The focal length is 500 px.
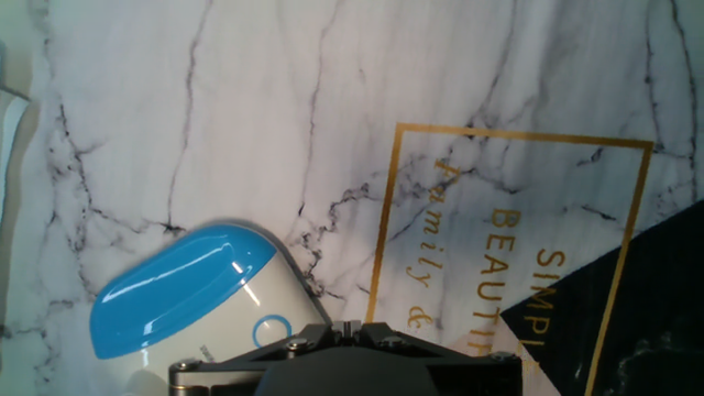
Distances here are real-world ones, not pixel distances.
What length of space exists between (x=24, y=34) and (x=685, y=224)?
478mm

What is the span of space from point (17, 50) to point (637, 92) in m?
0.43

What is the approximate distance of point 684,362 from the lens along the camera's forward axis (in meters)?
0.36

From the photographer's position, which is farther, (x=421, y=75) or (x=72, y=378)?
(x=72, y=378)

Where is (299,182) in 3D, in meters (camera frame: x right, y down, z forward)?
(-0.040, -0.008, 0.356)

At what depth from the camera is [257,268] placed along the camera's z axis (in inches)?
13.45

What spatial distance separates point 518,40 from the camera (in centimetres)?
33.0

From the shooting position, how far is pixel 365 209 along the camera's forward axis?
35.7 cm

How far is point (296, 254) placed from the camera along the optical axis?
366 millimetres

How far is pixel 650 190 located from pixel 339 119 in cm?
22.0

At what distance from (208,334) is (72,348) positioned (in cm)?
13.0

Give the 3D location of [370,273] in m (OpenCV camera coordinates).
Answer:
(0.011, 0.059, 0.366)

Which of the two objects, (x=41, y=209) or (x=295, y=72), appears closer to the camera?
(x=295, y=72)

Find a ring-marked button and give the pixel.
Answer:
(271, 331)

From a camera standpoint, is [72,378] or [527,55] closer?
[527,55]

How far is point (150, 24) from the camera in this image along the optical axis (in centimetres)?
34.0

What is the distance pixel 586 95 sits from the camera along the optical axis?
0.34m

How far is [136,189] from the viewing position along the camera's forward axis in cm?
36.3
